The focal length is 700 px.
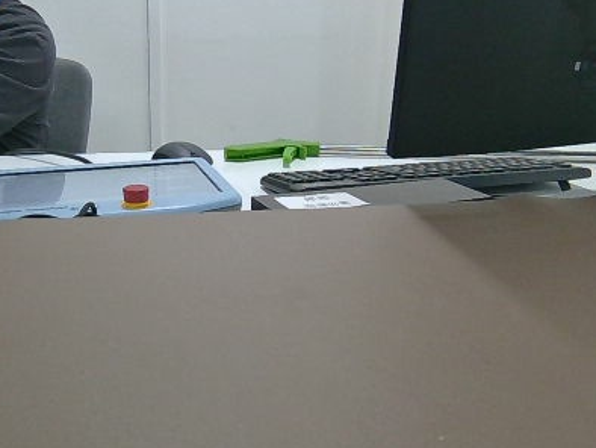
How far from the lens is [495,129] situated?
1.974 feet

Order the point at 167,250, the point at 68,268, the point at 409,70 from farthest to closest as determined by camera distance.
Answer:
the point at 409,70, the point at 167,250, the point at 68,268

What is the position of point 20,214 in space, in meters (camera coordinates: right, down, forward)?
(-0.293, -0.010, 0.716)

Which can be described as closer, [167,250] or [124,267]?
[124,267]

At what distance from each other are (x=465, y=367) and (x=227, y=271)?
149 millimetres

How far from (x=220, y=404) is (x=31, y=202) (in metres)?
0.576

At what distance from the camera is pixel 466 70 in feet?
1.858

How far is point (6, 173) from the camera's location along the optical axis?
2.872 ft

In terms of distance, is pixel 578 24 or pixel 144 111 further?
pixel 144 111

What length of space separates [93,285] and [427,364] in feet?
0.595

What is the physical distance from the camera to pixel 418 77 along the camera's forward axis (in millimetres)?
548

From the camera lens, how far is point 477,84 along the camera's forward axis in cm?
57.6

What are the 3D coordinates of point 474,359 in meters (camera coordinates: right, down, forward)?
(0.077, 0.060, 0.320)

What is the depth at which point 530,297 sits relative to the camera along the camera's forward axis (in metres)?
0.390

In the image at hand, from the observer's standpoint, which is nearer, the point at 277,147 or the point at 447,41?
the point at 447,41

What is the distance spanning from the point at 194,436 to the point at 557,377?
158 millimetres

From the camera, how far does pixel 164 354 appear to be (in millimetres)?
308

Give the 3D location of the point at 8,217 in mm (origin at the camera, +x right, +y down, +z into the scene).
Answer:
(-300, -7, 703)

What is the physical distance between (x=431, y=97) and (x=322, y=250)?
0.186 m

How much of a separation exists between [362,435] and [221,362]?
0.074 metres

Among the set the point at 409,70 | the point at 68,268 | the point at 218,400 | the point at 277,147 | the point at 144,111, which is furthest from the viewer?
the point at 144,111

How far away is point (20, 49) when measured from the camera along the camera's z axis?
1182 millimetres

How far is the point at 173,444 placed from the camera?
248mm
